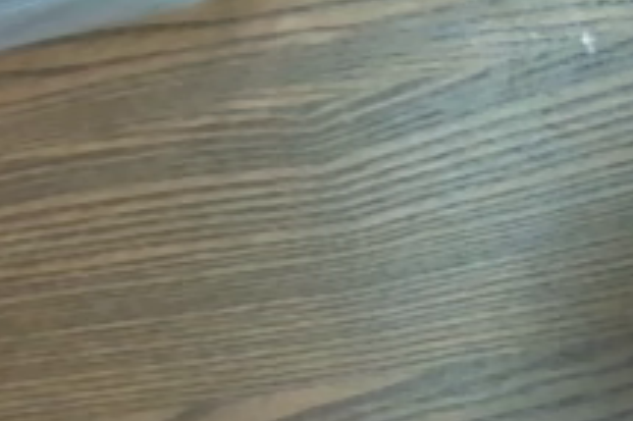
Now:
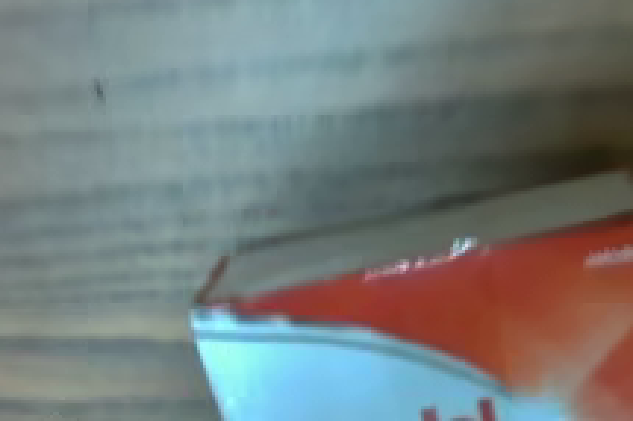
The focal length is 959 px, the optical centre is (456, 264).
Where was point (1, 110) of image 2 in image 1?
out of view
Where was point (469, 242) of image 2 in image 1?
out of view
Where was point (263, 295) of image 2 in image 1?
out of view
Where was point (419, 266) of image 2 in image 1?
out of view
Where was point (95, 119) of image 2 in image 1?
out of view
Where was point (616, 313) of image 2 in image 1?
out of view
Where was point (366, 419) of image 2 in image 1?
out of view
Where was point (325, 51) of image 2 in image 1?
out of view
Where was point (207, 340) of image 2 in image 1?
out of view
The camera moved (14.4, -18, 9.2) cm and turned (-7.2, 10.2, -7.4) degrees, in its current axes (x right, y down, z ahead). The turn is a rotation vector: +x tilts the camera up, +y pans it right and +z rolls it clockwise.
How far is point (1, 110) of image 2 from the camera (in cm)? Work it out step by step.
Match in image 1: out of view, so can't triangulate
Estimated depth ≈ 15.8 cm
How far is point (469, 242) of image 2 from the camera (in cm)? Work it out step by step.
Match in image 1: out of view, so can't triangulate
Estimated depth ≈ 13.8 cm
